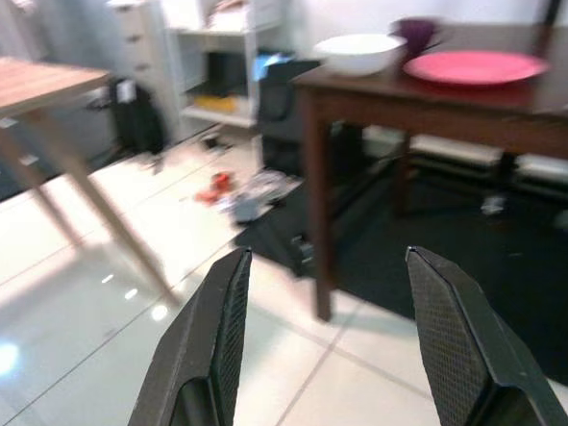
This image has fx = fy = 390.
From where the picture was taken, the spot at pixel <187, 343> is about 7.2 cm away.
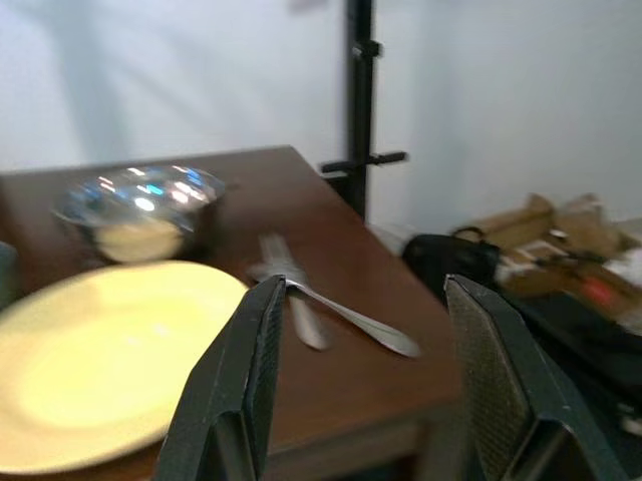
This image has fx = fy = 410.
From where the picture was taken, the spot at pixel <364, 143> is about 102.9 cm away.
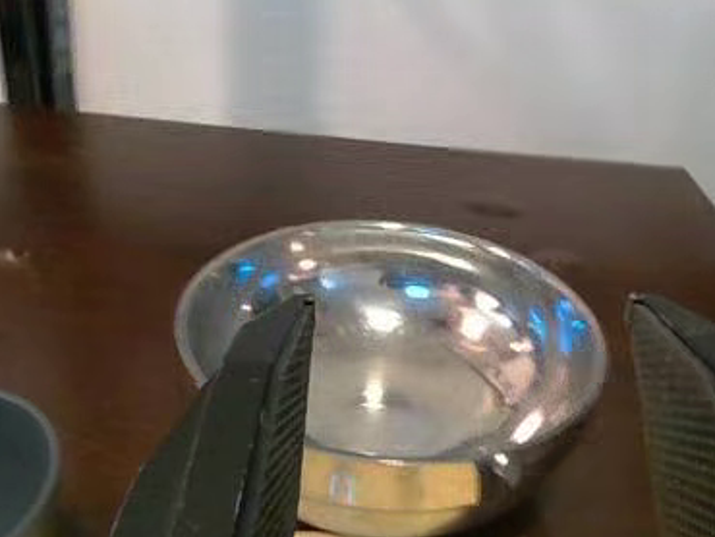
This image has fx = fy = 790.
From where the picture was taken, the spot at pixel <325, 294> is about 34.7 cm away.
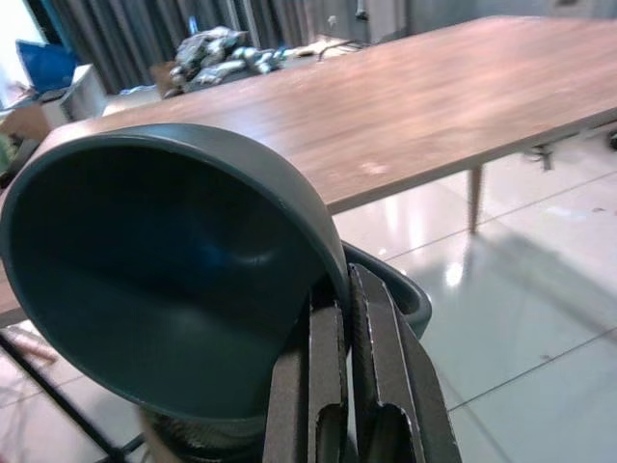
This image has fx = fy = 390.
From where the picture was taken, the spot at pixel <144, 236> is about 12.7 cm away.
